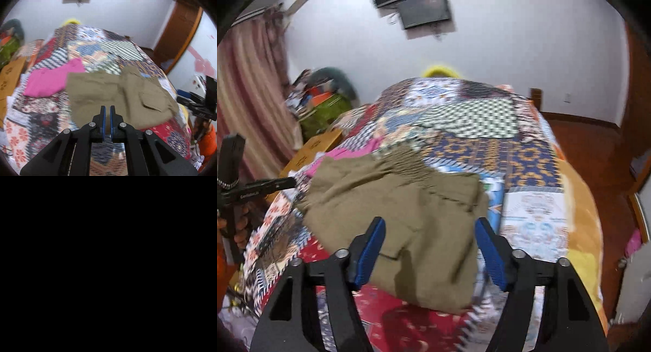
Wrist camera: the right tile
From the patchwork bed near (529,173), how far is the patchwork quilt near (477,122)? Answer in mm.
About 232 millimetres, straight-line.
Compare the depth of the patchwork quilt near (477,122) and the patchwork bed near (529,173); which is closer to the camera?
The patchwork bed is nearer.
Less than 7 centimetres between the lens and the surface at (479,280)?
Nope.
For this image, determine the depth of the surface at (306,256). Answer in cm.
Close to 17.3 centimetres.
